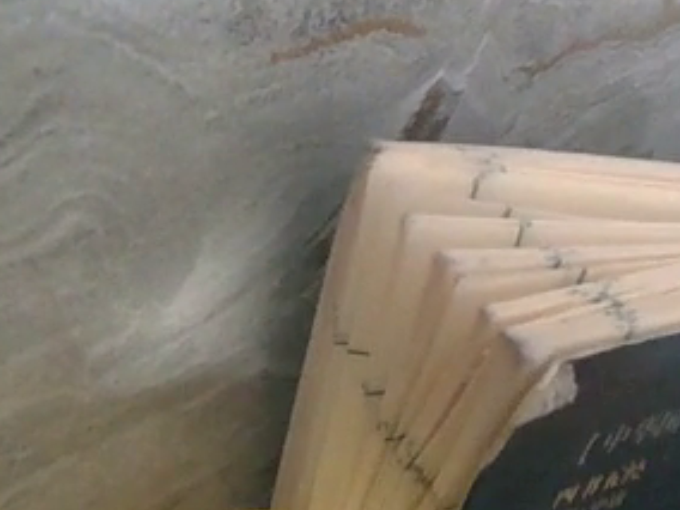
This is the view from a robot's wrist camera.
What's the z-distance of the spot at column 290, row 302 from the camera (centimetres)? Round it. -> The camera is 9cm from the spot at column 290, row 302.
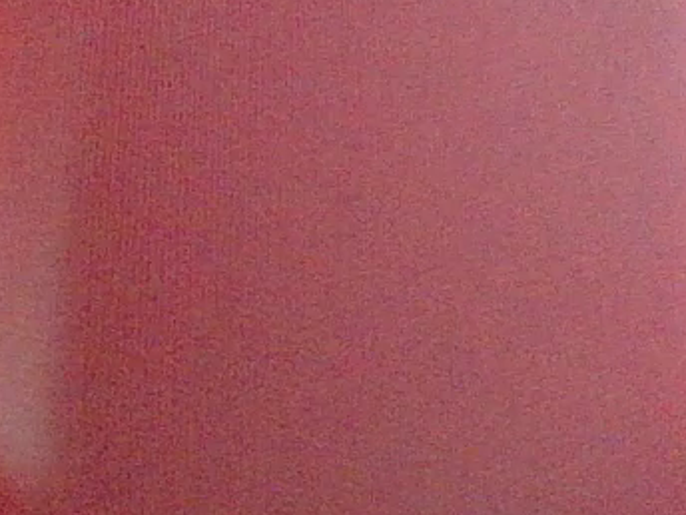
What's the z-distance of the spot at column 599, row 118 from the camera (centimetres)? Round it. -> The camera is 8cm from the spot at column 599, row 118.
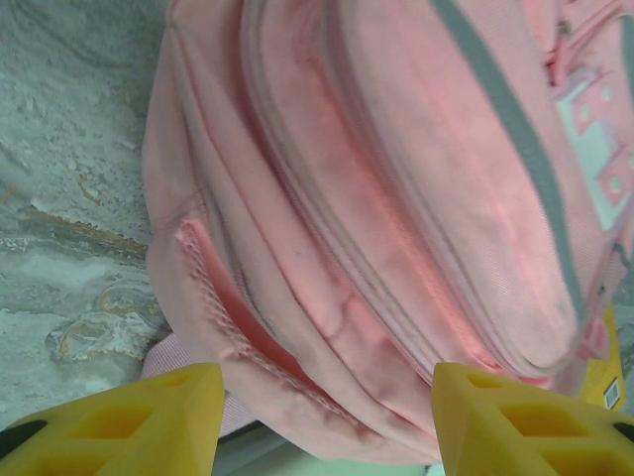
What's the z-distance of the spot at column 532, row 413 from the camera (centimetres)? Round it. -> The camera is 7cm from the spot at column 532, row 413.
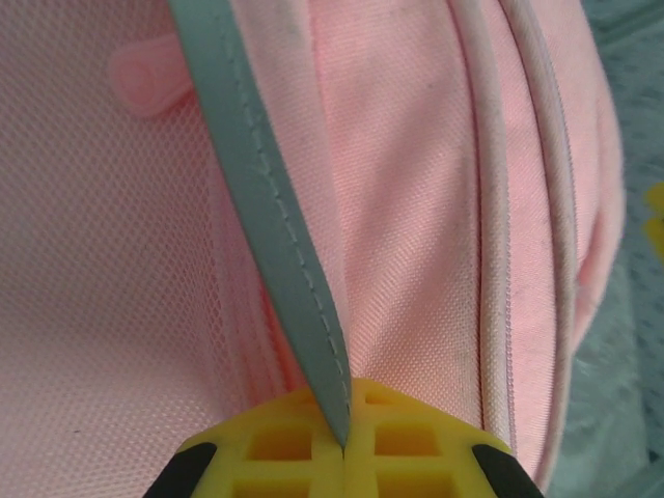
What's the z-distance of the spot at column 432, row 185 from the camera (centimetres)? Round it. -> The camera is 12cm from the spot at column 432, row 185.
